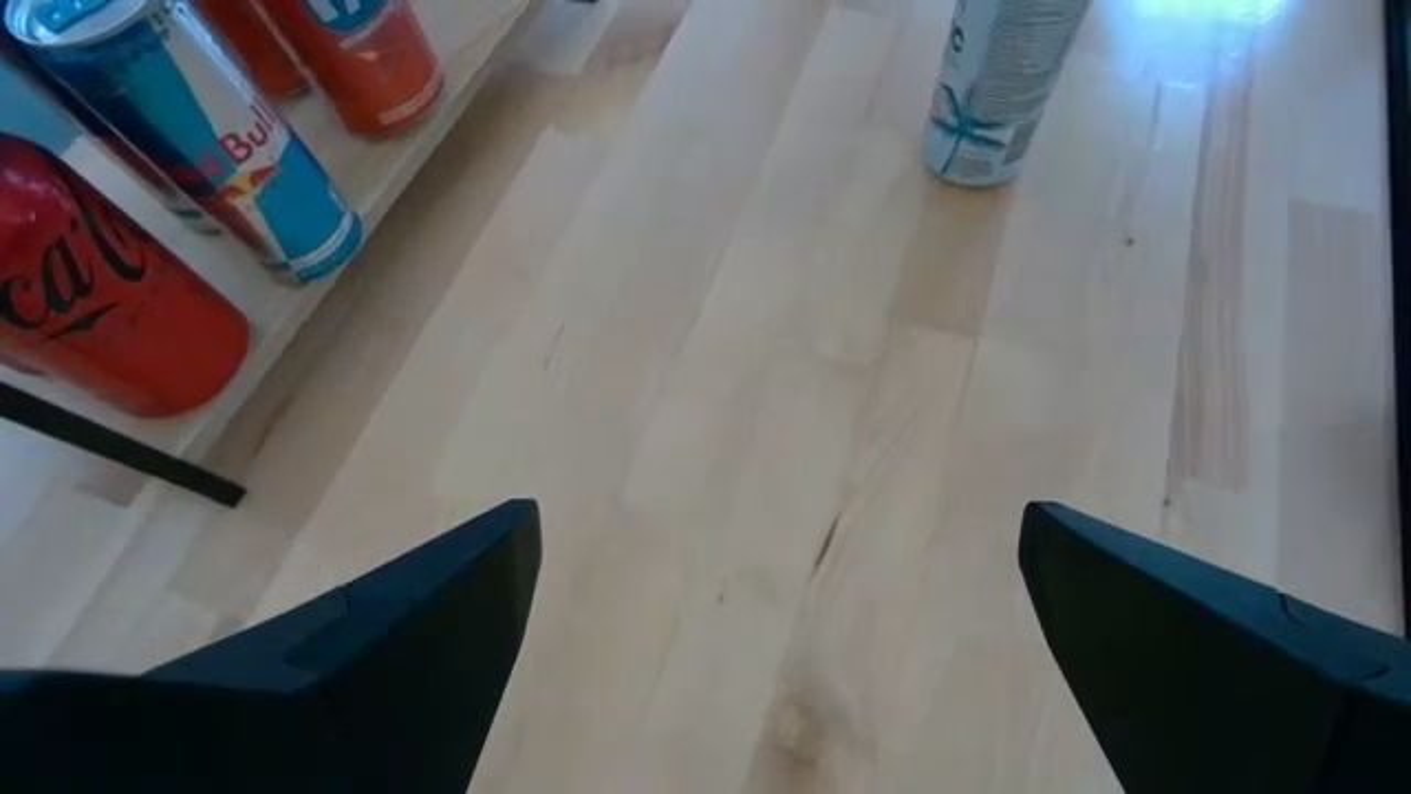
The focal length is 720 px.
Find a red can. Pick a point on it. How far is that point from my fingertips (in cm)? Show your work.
Where the fingertips would meet: at (778, 529), depth ~ 11.0 cm
Red can: at (115, 320), depth ~ 26.6 cm
Ahead = object depth - fingertip depth = 26.6 - 11.0 = 15.6 cm
Right of the fingertips ~ -23.5 cm
Down from the fingertips ~ -5.1 cm
Distance = sqrt(ahead**2 + right**2 + down**2) = sqrt(15.6**2 + (-23.5)**2 + (-5.1)**2) = 28.7 cm
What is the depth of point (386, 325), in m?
0.390
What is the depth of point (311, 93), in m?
0.398
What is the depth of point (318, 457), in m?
0.358
